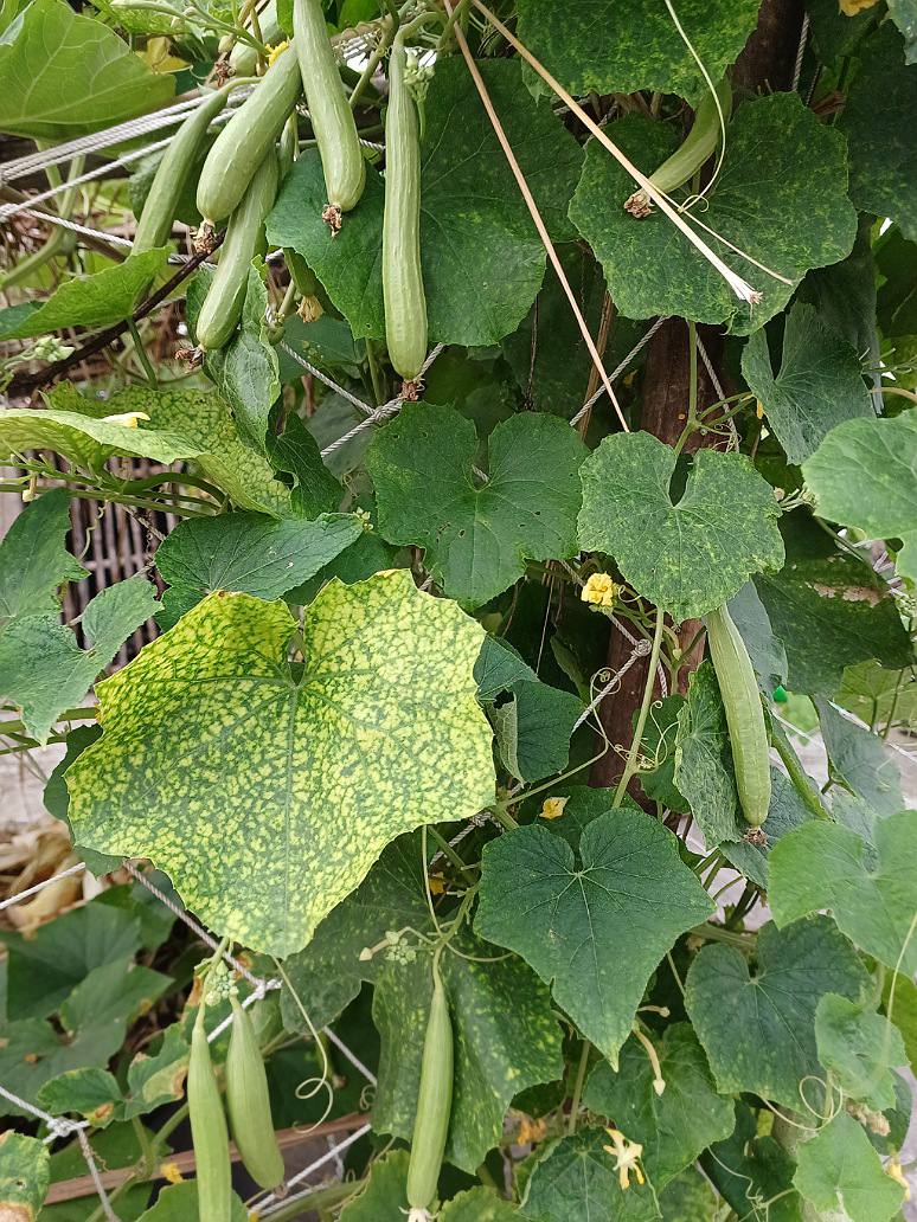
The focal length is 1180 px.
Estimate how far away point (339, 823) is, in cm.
53.1
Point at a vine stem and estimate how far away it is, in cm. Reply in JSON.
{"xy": [642, 711], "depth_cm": 58.5}
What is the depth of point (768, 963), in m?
0.609
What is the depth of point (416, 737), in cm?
52.7
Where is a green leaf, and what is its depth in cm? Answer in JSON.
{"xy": [288, 751], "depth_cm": 55.2}
